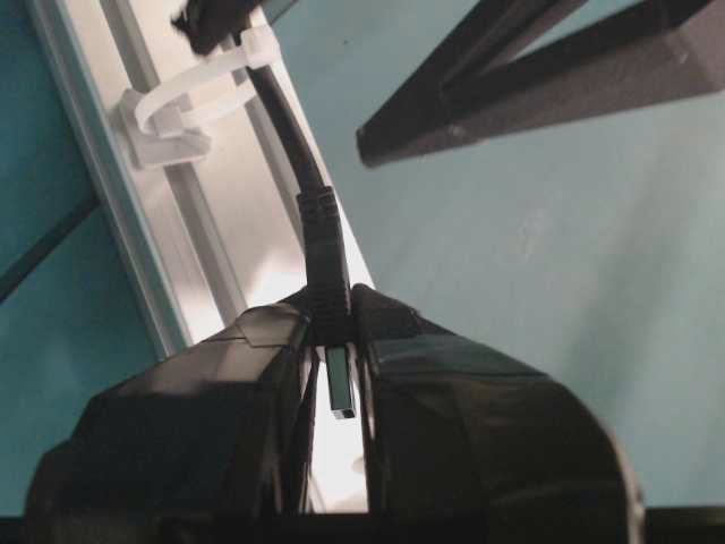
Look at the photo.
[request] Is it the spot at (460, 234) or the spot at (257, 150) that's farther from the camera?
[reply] the spot at (460, 234)
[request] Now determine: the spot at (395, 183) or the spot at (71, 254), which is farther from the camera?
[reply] the spot at (395, 183)
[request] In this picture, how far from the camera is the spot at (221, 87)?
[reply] 193 mm
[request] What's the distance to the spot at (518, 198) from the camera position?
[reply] 278 mm
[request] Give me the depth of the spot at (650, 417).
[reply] 280 mm
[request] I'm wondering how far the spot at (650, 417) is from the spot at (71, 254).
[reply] 219 mm
